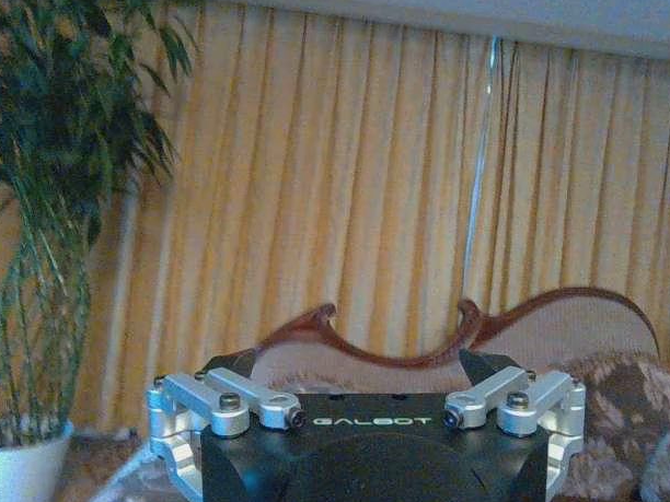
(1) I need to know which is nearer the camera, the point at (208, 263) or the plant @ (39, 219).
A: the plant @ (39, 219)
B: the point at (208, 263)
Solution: A
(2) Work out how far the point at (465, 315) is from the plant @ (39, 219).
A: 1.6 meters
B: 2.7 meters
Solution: A
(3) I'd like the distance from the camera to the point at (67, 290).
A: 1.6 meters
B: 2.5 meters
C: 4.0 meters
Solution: A
